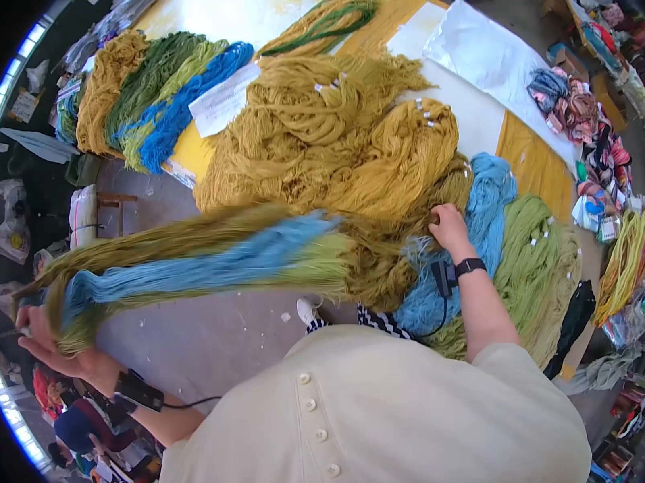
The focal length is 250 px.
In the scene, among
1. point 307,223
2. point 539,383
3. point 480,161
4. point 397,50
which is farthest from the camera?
point 397,50

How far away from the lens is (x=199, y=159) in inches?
26.43

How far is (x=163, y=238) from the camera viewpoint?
11.70 inches

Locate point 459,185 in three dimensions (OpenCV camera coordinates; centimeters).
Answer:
(34.0, -14.3, 54.3)

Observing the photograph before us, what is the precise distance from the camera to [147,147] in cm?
62.0

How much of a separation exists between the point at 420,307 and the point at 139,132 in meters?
1.02

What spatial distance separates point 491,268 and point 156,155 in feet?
3.36

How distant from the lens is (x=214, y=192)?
1.935ft

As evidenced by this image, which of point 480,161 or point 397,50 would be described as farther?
point 397,50

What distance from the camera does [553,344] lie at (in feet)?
1.58

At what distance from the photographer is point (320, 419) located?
17.1cm

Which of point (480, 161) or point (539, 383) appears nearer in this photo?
point (539, 383)

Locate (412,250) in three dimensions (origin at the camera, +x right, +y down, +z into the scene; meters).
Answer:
(0.199, 0.021, 0.527)

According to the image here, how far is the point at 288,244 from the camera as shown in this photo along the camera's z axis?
1.199ft

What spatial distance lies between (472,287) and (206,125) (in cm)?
81.8

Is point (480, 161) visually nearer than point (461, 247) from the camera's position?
No

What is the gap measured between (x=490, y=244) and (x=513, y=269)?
0.09 metres

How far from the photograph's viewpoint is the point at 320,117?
49.3cm

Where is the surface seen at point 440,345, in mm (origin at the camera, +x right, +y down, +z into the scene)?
(300, 271, 547)

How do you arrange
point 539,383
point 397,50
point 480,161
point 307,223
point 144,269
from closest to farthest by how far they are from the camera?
1. point 539,383
2. point 144,269
3. point 307,223
4. point 480,161
5. point 397,50

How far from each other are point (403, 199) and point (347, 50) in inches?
21.02

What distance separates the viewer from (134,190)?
4.361 ft

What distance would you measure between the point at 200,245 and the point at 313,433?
0.28m
